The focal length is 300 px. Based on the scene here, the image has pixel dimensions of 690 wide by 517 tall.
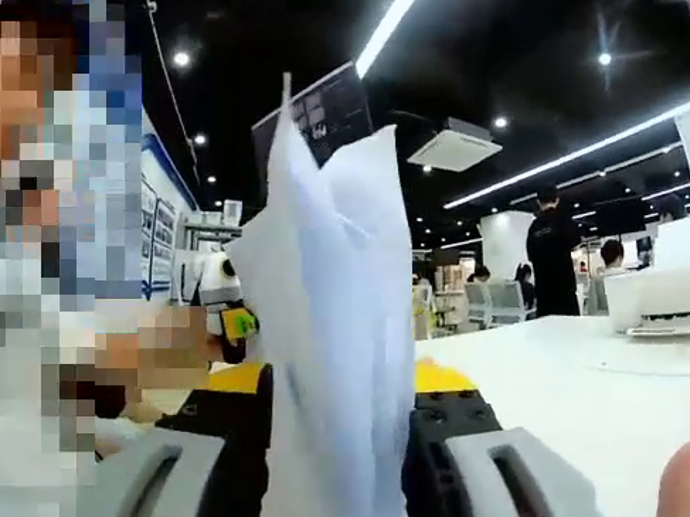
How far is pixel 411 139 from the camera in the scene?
11.556 ft

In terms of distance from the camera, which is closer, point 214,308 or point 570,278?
point 214,308

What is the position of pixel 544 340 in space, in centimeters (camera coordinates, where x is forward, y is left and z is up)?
(61.5, -50.7, -22.1)

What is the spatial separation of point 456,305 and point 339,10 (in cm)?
454.9

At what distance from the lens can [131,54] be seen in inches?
68.62

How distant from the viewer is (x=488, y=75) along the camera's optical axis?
232.7 centimetres

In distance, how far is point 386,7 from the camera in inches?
54.76

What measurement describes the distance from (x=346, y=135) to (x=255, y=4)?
1.931m

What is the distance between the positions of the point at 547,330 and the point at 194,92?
142.39 inches

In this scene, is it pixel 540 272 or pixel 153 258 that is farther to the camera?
pixel 153 258

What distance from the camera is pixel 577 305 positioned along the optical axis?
174.7cm

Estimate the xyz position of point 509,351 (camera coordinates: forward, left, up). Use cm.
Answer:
(57.4, -36.8, -21.7)

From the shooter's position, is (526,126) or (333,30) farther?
(526,126)

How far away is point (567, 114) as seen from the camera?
2591 mm

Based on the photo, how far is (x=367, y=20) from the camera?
185.7 cm

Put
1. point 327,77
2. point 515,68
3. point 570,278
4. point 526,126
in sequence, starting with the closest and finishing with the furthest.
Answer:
point 327,77, point 570,278, point 515,68, point 526,126

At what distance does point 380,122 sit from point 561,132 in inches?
100.15

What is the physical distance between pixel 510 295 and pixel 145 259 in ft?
13.281

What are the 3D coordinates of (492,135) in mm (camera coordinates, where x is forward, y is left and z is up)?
(3278, -1931, 1547)

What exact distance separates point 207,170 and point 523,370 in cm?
512.8

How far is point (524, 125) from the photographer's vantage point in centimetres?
301.5

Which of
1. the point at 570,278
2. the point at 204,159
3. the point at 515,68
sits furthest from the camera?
the point at 204,159

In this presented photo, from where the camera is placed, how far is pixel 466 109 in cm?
291.1
